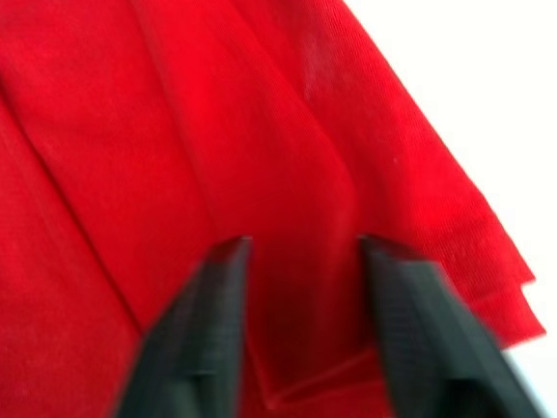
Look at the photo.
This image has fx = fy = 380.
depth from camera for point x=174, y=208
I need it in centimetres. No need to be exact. Approximately 11 centimetres.
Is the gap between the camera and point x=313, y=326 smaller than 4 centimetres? no
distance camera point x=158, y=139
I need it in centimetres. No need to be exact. That's 11 centimetres.
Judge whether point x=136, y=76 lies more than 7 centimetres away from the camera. yes
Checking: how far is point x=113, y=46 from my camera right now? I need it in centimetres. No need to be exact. That's 12 centimetres.
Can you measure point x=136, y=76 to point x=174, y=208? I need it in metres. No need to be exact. Roughly 0.05 metres.
